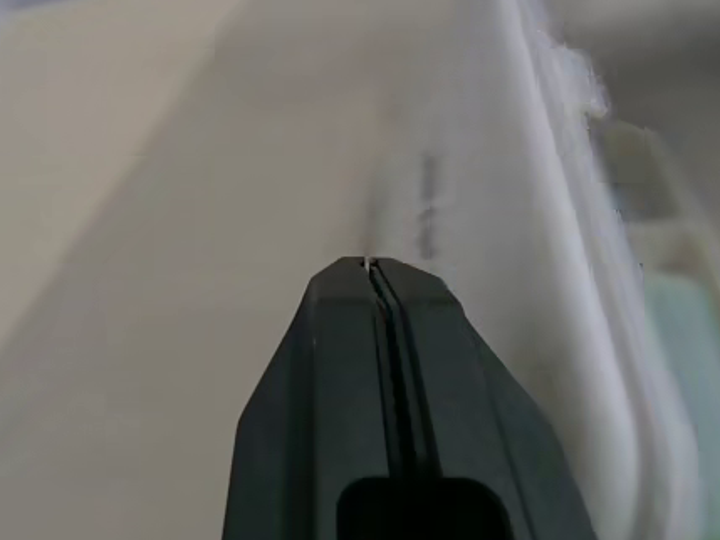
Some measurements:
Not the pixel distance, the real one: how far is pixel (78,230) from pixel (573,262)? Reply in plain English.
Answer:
Taking depth into account, pixel (78,230) and pixel (573,262) are 11.1 inches apart.
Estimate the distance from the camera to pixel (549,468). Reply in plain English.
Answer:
Pixel (549,468) has a depth from the camera of 2.5 inches.
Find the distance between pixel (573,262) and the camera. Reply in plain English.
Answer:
The distance between the camera and pixel (573,262) comes out to 4.6 inches.
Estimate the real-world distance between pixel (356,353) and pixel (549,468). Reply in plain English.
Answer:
The distance of pixel (356,353) from pixel (549,468) is about 0.8 inches.
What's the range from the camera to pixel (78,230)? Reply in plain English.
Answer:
In this image, the depth of pixel (78,230) is roughly 13.1 inches.
